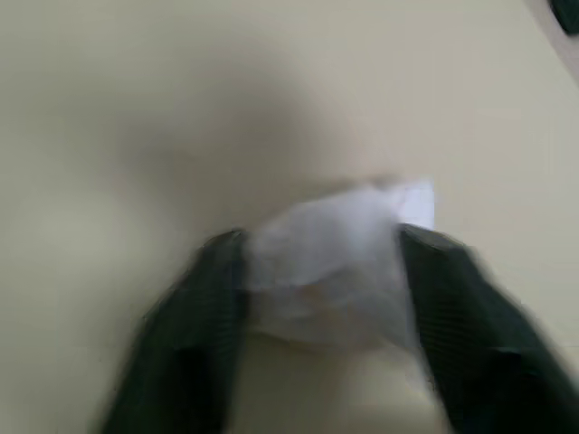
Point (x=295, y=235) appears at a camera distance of 3.7 inches.
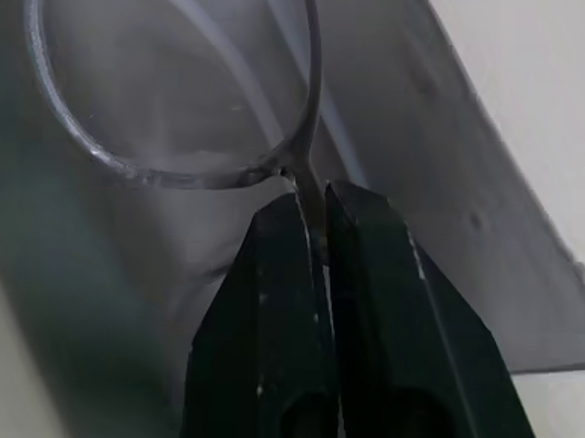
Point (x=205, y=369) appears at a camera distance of 2.5 inches.
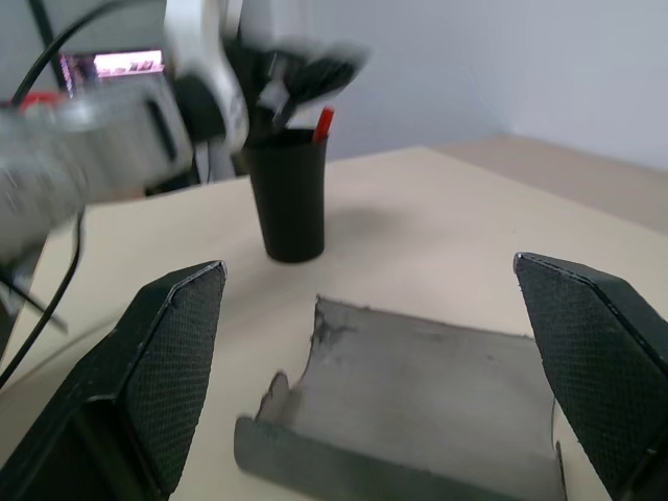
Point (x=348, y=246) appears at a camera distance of 16.4 inches.
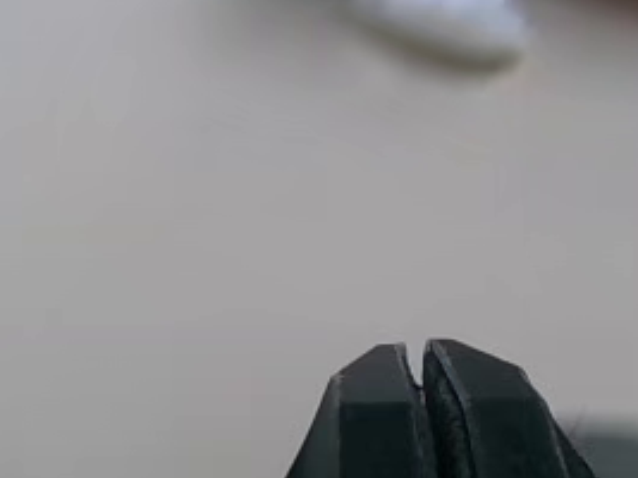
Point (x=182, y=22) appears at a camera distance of 14.8 inches.
